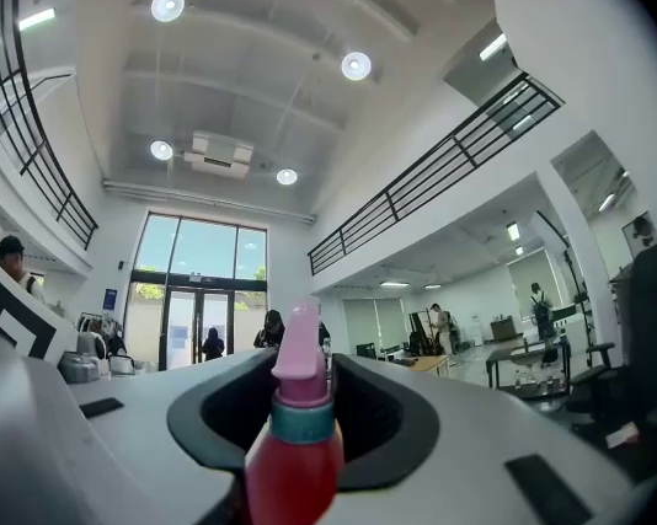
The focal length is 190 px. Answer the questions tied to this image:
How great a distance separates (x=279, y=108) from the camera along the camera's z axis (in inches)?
129.24

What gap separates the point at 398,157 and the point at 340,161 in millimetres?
1742

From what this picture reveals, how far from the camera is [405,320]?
6.927 m

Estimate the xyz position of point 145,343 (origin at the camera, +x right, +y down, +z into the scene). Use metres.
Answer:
(-3.712, 1.708, 2.583)

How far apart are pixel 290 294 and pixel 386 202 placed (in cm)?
314.7

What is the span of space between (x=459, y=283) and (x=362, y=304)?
3582mm

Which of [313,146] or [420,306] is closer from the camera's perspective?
[313,146]

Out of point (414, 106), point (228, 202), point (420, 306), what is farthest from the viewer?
point (420, 306)

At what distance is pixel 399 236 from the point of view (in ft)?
9.142

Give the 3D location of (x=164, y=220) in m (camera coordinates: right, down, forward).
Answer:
(-4.161, -1.087, 3.629)

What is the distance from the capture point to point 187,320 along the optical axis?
3.303 metres

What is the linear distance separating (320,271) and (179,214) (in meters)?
4.020

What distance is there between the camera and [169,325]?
9.927 feet

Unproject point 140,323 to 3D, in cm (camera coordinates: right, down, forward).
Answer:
(-388.3, 131.7, 265.2)

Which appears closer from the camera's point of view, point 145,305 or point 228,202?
point 145,305

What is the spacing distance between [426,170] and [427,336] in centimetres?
626.8

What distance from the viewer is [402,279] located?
506.8 centimetres

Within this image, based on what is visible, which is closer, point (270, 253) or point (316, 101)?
point (316, 101)

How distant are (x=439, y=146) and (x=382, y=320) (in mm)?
5398

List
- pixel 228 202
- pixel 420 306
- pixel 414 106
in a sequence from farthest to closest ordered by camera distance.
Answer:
pixel 420 306 > pixel 228 202 > pixel 414 106

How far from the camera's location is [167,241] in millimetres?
3550

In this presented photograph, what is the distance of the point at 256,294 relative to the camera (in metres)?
4.395

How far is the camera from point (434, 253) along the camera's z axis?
3668 millimetres
